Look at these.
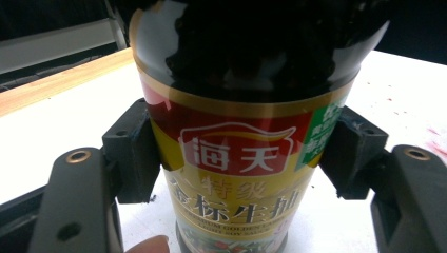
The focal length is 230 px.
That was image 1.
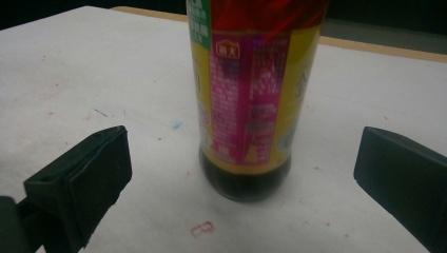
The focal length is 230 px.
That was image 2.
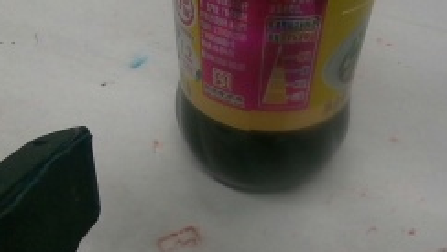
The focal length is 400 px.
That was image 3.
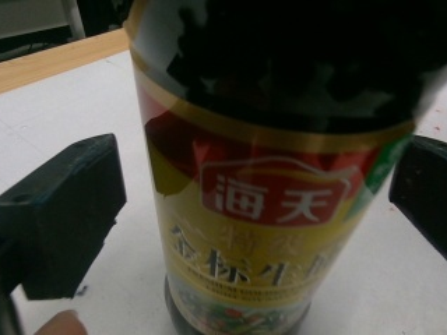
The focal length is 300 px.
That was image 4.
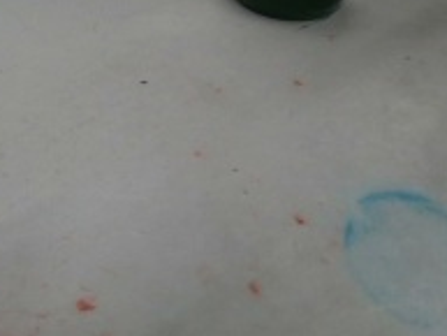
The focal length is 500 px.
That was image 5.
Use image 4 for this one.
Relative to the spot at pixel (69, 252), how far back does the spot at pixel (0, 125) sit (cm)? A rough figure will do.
19

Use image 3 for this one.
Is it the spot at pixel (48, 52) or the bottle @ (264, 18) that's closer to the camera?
bottle @ (264, 18)

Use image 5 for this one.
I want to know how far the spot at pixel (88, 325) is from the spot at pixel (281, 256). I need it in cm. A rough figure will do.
7

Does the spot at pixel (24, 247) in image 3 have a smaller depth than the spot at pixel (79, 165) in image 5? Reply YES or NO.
YES

